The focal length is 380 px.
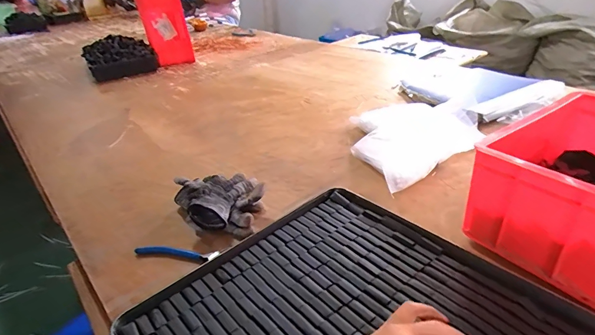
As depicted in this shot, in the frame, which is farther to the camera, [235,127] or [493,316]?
[235,127]

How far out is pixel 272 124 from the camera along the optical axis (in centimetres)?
99.4

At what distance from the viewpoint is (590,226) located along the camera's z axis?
40.9 centimetres

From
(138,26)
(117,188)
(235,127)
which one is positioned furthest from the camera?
(138,26)

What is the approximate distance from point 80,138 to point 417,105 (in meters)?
0.829

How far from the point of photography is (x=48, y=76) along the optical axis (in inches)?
60.03

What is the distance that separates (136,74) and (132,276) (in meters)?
1.041

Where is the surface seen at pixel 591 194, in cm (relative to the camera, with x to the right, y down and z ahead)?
(30.6, 2.9, 39.2)

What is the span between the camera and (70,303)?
4.568ft

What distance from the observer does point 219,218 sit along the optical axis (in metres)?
0.585

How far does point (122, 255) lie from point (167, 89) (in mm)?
768

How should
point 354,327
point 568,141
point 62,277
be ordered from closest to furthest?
1. point 354,327
2. point 568,141
3. point 62,277

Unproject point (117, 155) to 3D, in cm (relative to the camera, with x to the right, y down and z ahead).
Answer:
(-40.5, -2.6, 84.5)

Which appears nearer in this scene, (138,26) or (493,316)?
(493,316)

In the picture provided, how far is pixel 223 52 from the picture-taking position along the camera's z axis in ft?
5.197

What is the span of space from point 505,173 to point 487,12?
2.364 meters

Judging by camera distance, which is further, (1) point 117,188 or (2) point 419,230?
(1) point 117,188

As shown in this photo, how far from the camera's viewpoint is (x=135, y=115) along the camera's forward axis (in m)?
1.084

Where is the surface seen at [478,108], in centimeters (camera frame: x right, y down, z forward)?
(42.8, -13.9, 89.1)

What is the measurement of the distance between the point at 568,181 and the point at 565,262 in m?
0.107

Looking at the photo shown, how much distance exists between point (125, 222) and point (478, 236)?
1.856ft

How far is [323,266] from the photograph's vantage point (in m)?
0.504

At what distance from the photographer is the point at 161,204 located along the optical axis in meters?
0.678
